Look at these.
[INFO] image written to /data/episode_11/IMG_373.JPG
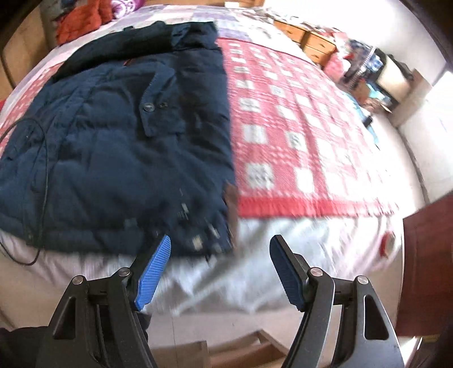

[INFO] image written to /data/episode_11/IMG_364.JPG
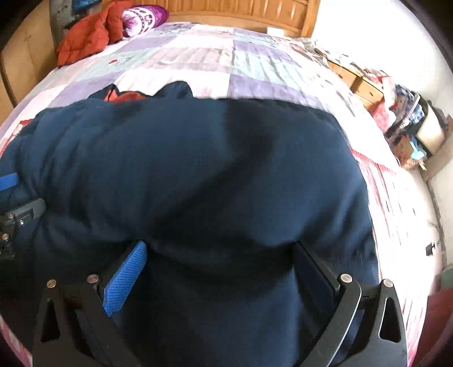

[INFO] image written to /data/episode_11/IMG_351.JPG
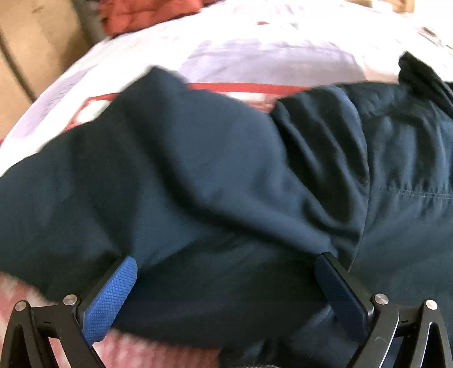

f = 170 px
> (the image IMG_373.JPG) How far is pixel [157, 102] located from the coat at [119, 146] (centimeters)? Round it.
11
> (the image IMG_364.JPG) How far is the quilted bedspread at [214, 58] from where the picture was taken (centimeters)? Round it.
46
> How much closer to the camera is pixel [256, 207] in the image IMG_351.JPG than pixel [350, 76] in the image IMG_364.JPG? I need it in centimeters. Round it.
87
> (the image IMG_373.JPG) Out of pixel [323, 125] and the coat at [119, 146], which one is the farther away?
pixel [323, 125]
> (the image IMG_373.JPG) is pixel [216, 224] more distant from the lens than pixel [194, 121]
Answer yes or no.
no
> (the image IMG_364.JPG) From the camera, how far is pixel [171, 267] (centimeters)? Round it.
11
